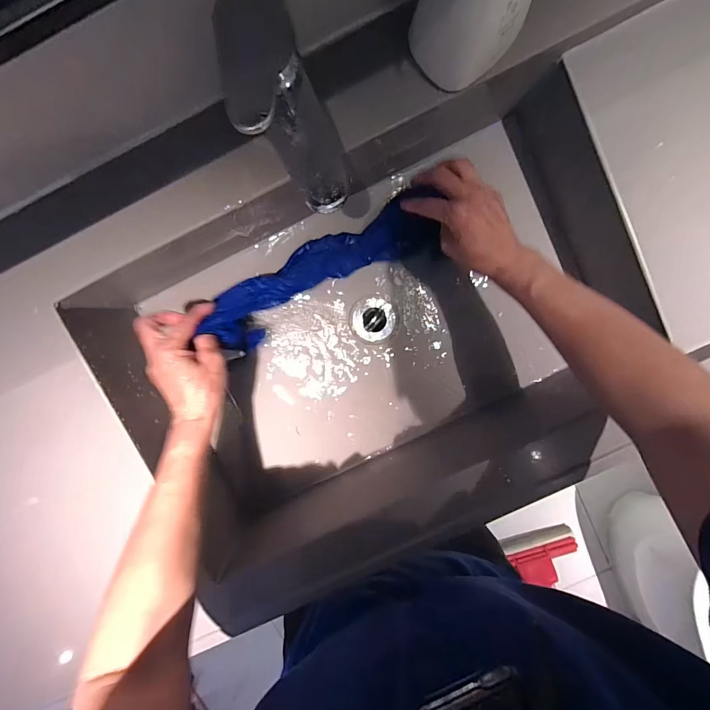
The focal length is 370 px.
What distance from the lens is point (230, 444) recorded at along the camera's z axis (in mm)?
558

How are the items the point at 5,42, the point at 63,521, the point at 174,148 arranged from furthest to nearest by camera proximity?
the point at 63,521, the point at 174,148, the point at 5,42

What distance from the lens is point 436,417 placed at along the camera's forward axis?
0.55 metres

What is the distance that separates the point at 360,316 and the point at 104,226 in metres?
0.32

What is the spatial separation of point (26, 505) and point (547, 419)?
1151mm

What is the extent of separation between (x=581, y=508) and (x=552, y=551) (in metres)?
0.25

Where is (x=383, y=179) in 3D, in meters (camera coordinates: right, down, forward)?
(0.040, -0.243, 0.506)

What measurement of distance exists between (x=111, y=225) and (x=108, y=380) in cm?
16.9

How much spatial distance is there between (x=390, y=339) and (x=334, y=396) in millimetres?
121

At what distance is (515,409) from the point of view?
553mm

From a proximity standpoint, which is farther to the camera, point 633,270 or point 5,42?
point 633,270

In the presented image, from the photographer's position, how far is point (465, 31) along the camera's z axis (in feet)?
1.01

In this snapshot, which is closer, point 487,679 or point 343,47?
point 487,679

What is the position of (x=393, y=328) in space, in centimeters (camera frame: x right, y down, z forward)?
(5.8, -3.9, 54.2)

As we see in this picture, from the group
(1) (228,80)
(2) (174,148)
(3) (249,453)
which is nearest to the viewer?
(1) (228,80)

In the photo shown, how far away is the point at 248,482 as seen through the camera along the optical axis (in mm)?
555

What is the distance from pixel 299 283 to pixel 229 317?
0.10 meters

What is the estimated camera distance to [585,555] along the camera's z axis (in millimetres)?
1282

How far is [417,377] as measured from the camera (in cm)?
54.8

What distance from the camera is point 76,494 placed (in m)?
0.94

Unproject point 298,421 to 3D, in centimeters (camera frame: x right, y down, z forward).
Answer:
(-8.7, 10.1, 55.9)

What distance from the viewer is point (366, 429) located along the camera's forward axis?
1.847 ft
